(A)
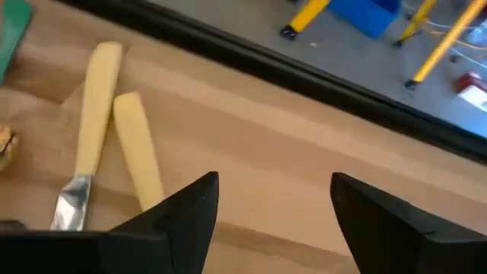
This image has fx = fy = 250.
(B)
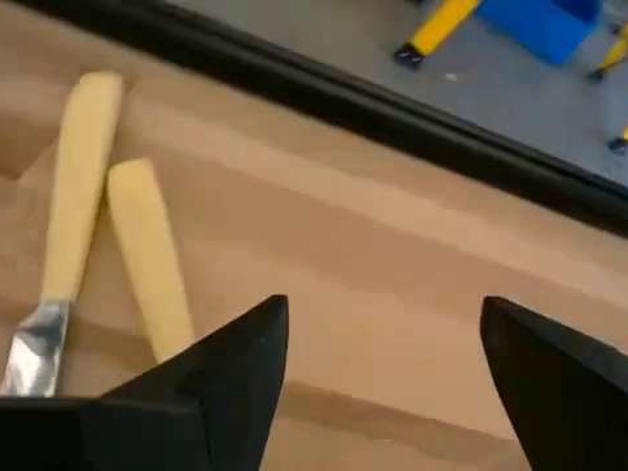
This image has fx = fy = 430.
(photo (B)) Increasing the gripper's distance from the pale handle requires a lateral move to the right.
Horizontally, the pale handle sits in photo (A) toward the left.
